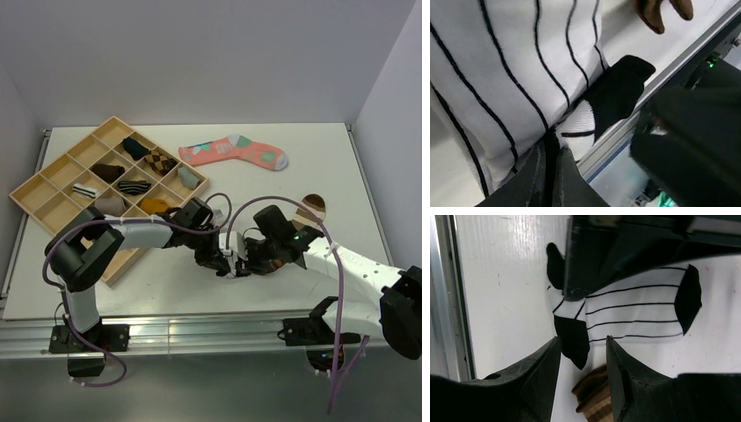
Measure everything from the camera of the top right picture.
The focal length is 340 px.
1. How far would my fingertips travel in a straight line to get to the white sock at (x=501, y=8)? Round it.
0.07 m
